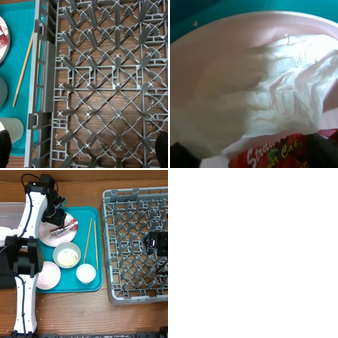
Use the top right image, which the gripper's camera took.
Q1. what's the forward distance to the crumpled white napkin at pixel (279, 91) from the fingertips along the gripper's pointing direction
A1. 1.2 centimetres

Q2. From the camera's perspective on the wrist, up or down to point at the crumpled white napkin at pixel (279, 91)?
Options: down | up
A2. up

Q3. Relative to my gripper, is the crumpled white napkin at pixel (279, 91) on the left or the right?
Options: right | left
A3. right

